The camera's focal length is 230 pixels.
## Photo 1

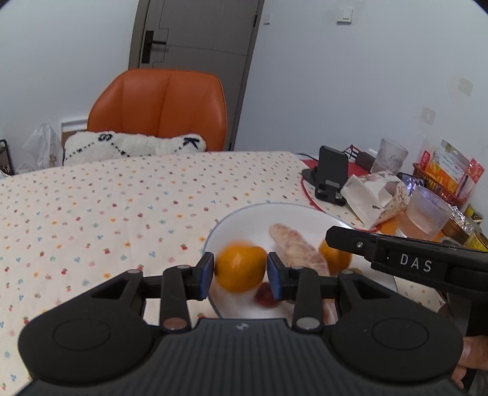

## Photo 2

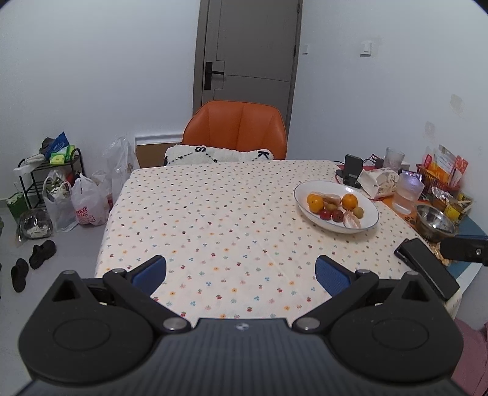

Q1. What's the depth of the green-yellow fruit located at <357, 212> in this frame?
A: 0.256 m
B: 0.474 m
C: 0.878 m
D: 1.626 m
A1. B: 0.474 m

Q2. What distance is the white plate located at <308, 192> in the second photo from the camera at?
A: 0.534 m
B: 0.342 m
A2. A: 0.534 m

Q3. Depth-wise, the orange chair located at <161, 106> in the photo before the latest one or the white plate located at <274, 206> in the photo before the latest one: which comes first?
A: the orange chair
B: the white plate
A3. B: the white plate

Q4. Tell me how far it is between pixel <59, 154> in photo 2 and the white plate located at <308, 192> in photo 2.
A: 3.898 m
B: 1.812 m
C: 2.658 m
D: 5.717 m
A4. B: 1.812 m

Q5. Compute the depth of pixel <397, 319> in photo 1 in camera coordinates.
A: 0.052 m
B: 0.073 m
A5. A: 0.052 m

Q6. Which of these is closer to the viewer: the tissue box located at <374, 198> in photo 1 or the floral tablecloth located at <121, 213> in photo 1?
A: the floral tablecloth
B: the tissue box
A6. A: the floral tablecloth

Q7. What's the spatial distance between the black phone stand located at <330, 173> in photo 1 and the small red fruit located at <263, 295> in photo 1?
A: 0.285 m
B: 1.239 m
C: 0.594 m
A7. A: 0.285 m

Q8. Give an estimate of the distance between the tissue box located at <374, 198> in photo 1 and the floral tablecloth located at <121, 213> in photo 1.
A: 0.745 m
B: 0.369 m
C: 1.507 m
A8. B: 0.369 m

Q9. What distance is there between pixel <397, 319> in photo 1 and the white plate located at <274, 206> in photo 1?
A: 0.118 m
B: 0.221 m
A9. B: 0.221 m

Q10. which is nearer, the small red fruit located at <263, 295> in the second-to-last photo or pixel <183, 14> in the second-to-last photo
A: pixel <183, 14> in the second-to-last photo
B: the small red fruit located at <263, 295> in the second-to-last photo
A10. B: the small red fruit located at <263, 295> in the second-to-last photo

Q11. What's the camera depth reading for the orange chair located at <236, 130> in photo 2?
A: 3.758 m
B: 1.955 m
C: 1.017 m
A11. C: 1.017 m

